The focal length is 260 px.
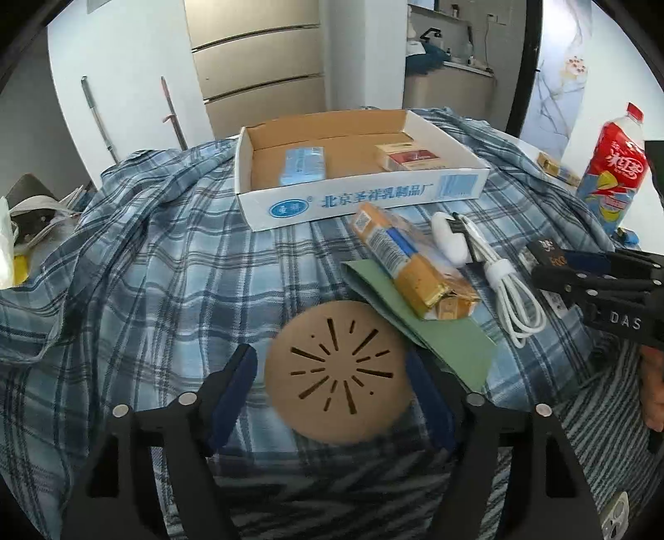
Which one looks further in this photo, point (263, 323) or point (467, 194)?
point (467, 194)

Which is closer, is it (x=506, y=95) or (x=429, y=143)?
(x=429, y=143)

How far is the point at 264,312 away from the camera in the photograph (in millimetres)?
163

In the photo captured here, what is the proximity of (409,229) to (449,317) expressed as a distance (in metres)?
0.064

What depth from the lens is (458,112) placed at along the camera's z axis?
4.200 ft

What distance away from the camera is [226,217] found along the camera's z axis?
22.7 centimetres

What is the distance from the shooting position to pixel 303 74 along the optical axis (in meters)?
0.817

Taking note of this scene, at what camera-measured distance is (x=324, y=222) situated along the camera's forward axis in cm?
21.4

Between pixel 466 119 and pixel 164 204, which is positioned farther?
pixel 466 119

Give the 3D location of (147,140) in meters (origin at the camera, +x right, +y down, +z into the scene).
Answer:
(-1.119, -0.845, 1.063)

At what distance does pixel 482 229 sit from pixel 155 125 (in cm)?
167.8

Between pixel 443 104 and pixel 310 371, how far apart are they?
171.9cm

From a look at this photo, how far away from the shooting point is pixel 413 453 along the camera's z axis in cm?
10.0

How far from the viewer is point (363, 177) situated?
0.608 feet

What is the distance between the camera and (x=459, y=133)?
303 mm

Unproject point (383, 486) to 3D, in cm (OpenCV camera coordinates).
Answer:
(2.3, 9.1, 8.4)

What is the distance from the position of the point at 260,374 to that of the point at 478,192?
26.3 centimetres

